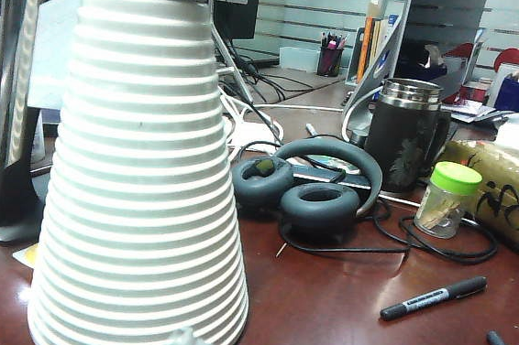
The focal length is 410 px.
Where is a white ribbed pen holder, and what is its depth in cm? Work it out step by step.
Position in the image: (140, 263)
Endpoints: (51, 177), (234, 205)
Size in the image = √((234 − 51)² + (205 − 177)²) = 185 px
Physical size ≈ 11.8 cm
Depth = focal length × physical size / size in the image = 410 × 11.8 / 185 = 26.2 cm
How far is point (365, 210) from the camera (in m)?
0.508
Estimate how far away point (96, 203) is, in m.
0.235
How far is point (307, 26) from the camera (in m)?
1.709
